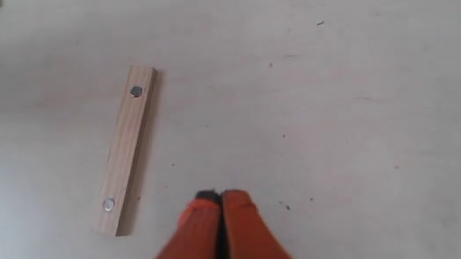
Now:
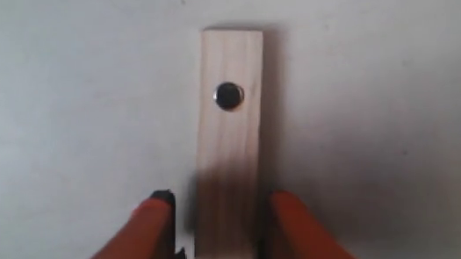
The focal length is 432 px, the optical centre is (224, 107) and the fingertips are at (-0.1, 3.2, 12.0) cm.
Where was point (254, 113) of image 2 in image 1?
[143, 102]
